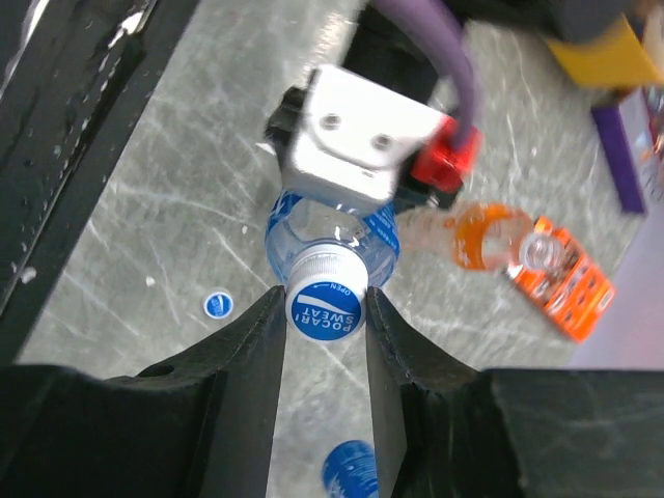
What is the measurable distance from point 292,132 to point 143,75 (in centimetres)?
25.8

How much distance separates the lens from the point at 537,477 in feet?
0.094

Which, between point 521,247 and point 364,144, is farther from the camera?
point 521,247

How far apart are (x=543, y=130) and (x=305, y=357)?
0.433 m

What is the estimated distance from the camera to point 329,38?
1.381ft

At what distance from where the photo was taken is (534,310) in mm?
615

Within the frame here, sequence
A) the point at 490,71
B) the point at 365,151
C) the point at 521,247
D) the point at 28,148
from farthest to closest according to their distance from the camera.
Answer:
the point at 490,71
the point at 28,148
the point at 521,247
the point at 365,151

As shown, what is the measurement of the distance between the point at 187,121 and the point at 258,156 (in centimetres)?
7.5

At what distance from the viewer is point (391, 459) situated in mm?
76

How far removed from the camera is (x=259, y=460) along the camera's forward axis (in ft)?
0.340

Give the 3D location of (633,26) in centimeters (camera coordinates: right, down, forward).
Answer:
(31.1, -23.3, 42.8)

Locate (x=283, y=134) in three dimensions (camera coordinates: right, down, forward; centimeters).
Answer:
(-2.7, -5.4, 19.7)

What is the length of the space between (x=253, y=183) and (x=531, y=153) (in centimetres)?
37.6

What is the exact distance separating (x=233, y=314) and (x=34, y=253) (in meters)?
0.192

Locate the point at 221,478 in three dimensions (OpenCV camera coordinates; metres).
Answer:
(-0.022, 0.043, 0.076)

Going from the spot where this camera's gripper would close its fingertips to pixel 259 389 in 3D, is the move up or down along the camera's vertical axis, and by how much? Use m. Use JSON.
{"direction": "down", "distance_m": 0.017}

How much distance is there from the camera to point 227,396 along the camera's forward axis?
7.5cm

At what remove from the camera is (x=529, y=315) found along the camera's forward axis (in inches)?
24.13

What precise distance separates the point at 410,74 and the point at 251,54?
0.250 m

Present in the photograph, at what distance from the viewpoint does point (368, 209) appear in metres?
0.163

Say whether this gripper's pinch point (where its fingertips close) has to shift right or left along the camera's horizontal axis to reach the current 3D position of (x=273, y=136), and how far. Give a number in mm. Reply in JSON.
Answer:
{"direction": "left", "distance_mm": 27}

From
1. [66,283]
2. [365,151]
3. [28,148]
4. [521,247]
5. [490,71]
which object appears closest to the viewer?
[365,151]

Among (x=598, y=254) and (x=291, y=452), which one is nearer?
(x=291, y=452)

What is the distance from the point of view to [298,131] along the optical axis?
0.484 ft

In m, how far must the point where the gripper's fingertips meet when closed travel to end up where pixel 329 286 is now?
0.012

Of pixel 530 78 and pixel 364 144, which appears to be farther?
pixel 530 78

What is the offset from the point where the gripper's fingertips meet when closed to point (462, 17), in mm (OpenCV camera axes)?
(63, -126, 41)
